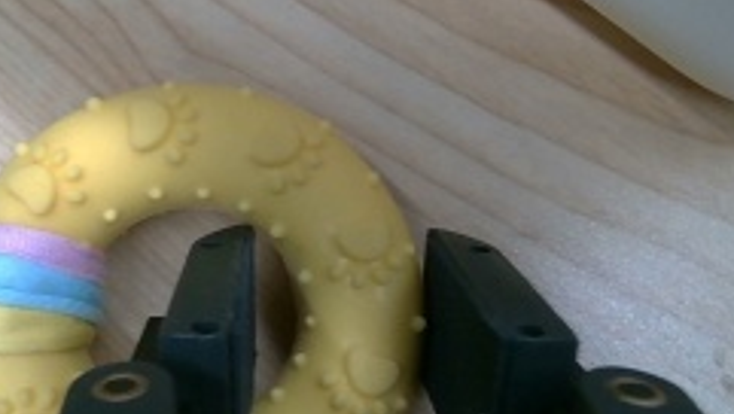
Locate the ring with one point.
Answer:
(251, 147)

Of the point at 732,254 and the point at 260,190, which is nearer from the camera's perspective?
the point at 260,190

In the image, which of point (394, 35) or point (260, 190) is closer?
point (260, 190)

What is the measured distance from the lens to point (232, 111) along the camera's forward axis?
9.0 cm

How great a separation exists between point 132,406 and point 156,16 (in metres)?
0.081

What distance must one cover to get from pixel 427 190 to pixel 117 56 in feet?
0.197

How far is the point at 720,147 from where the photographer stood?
12.6 centimetres

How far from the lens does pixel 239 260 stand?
0.081 m

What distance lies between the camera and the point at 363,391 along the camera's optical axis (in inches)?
3.25

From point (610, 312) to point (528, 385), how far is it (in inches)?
2.02

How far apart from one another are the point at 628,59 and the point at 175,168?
0.085 metres

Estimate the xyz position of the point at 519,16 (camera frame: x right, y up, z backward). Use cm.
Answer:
(2.7, 3.4, -12.7)

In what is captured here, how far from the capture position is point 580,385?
2.80 inches

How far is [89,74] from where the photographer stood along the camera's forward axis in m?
0.115

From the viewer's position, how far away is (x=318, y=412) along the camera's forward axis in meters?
0.081

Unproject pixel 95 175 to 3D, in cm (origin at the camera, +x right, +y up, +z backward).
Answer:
(-3.7, 0.4, -8.6)

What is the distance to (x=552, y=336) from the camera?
0.072 m
